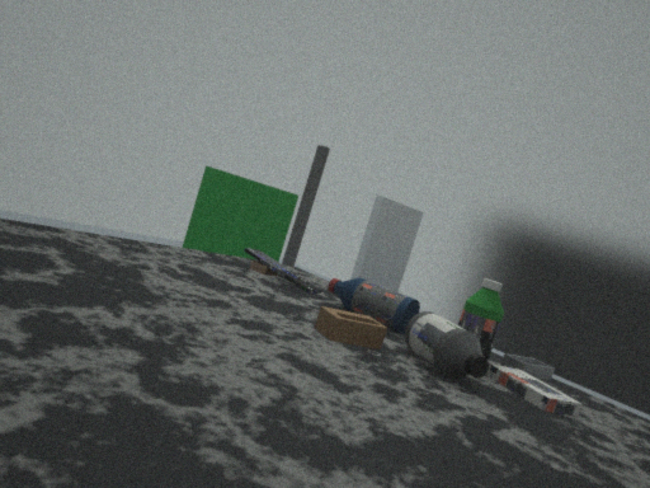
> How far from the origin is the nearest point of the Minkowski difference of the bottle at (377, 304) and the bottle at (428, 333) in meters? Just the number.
0.087
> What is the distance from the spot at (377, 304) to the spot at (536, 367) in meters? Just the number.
0.300
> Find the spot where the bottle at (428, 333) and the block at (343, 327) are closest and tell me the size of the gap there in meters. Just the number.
0.047
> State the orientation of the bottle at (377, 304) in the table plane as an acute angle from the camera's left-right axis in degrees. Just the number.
36
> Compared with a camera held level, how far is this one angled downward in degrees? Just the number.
4
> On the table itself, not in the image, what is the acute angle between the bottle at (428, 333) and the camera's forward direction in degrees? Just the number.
22
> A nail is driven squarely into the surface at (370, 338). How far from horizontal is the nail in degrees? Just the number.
0
